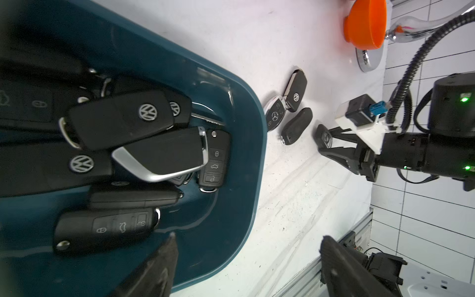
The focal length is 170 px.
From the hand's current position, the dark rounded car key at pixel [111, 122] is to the left.
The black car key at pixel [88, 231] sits 12.9cm from the gripper's fingertips.
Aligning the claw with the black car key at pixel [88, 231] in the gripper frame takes 12.4cm left and 2.5cm down.
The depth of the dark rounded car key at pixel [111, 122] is 12.3cm.
